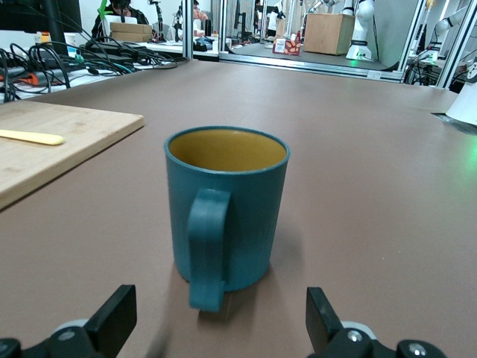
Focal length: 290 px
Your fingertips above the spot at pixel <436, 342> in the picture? Yes.
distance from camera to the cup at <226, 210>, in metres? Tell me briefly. I'd say 0.146 m.
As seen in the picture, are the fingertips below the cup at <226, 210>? Yes.
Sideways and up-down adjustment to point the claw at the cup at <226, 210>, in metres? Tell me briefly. 0.003 m right and 0.049 m up to line up with the cup at <226, 210>.
